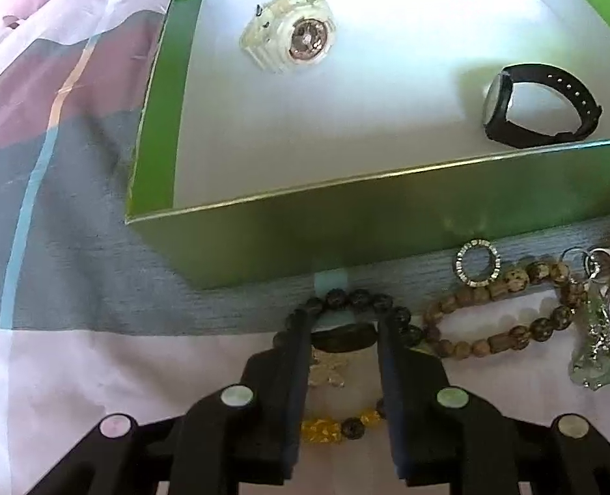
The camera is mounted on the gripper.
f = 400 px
Does the gap between the lens and the spot at (55, 298) exceed 40 centimetres? Reply YES or NO.
NO
How far away from the viewer does the spot at (555, 47) sit?
It's 22.1 centimetres away.
Report the depth value at the spot at (64, 334).
The depth is 19.1 centimetres.
If I'm looking through this camera, how far away is the spot at (34, 248)?
Roughly 21.9 centimetres.
how far away is the spot at (225, 392) from the camera in this shot
I'd estimate 8.2 centimetres.
What's the length of the vector from the spot at (34, 248) to the spot at (555, 47)?
Close to 38.5 centimetres.
What's nearer the camera in this picture, the spot at (83, 134) or the spot at (197, 390)?
The spot at (197, 390) is closer to the camera.
Compute the norm of the vector from the spot at (83, 134) to the spot at (225, 392).
24.5 centimetres
